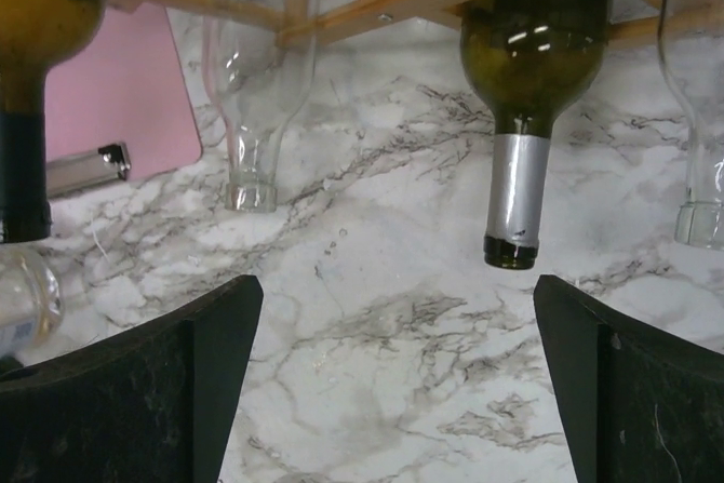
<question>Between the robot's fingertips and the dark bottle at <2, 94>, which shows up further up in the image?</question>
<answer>In the image, the dark bottle at <2, 94> appears further up.</answer>
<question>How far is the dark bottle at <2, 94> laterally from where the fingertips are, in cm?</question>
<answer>That's 16.5 cm to the left.</answer>
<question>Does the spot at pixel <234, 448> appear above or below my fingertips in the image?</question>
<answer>In the image, the spot at pixel <234, 448> is below the fingertips.</answer>
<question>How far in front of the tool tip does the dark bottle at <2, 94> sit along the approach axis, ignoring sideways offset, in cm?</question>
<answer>It's 8.4 cm.</answer>
